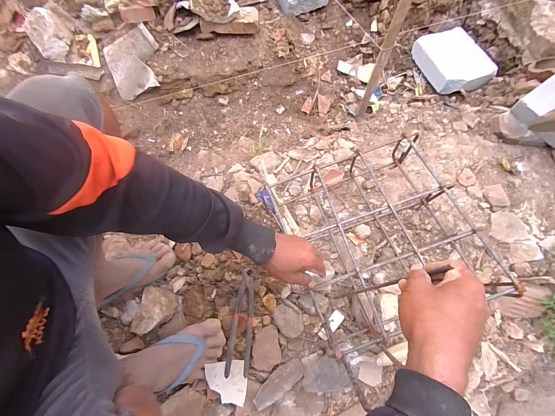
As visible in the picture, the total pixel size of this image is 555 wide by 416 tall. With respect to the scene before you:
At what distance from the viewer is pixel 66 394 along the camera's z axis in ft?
0.871

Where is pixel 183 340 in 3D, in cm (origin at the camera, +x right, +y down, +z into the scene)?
(-20.3, 28.6, 55.9)

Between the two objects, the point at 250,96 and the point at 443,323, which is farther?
the point at 250,96

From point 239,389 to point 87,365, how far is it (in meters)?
0.381

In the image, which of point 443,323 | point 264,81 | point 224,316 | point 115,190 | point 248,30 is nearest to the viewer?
point 443,323

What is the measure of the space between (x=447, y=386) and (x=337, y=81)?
1.187 m

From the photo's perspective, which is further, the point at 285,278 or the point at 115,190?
the point at 285,278

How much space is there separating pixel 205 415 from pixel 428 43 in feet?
4.944

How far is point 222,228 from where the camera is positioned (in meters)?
0.386

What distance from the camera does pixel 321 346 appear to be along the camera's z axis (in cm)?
62.1

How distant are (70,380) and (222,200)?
275 millimetres

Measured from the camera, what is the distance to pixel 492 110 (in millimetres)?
868

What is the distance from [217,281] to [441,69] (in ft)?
3.740

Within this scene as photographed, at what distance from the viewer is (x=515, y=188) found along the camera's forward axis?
2.348ft

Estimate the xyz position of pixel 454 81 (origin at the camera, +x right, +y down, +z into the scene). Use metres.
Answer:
(0.695, -0.497, 1.019)

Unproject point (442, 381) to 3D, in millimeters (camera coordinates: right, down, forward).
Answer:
(127, 134, 200)

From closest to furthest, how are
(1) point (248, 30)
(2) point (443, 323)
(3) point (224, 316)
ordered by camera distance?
1. (2) point (443, 323)
2. (3) point (224, 316)
3. (1) point (248, 30)

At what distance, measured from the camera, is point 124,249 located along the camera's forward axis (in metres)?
0.711

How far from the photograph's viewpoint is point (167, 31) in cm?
98.9

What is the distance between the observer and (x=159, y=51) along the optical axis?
994 millimetres

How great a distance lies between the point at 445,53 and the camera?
1.059 meters

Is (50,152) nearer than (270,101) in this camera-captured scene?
Yes

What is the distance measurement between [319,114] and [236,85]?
14.41 inches
